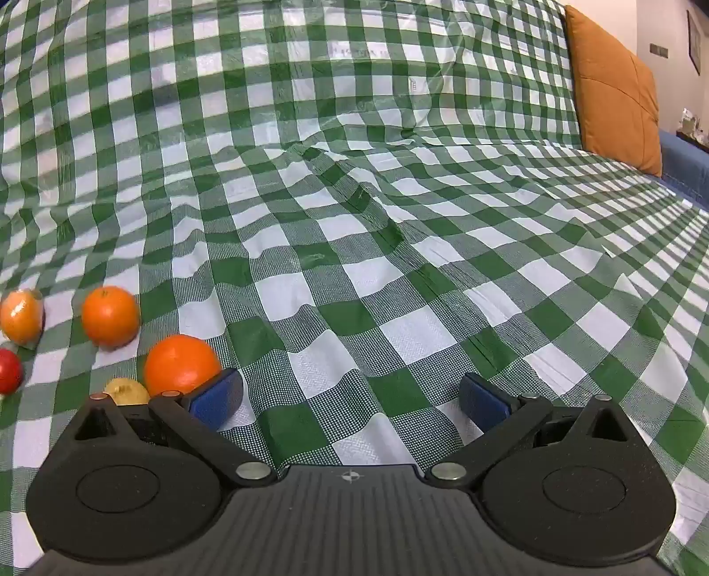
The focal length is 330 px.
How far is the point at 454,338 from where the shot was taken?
16.6cm

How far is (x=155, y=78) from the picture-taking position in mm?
291

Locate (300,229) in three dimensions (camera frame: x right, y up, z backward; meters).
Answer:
(-0.039, 0.050, -0.243)

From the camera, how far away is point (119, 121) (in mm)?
294

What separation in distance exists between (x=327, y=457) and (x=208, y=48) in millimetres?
454

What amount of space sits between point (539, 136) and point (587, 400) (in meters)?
0.623

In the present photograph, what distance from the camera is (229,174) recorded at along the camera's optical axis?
32.4 cm

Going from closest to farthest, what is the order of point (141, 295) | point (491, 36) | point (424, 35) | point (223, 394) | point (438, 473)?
point (438, 473) < point (223, 394) < point (141, 295) < point (424, 35) < point (491, 36)

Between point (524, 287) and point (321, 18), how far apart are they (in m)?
0.430

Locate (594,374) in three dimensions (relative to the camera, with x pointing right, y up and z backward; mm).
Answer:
(132, -42, -141)

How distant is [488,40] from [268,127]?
0.442 m

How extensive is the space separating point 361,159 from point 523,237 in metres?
0.196

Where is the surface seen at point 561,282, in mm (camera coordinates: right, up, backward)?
(148, 10, -200)

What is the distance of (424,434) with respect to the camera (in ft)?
0.406

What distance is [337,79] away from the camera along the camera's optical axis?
38.1 cm

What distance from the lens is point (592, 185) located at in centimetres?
39.8

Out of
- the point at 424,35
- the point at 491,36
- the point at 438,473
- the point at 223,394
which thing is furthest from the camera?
the point at 491,36

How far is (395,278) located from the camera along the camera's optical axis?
203 mm

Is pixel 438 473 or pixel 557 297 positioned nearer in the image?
pixel 438 473

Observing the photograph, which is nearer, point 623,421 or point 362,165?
point 623,421

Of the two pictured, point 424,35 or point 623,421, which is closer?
point 623,421

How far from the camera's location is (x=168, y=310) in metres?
0.178

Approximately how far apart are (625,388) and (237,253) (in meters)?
0.258
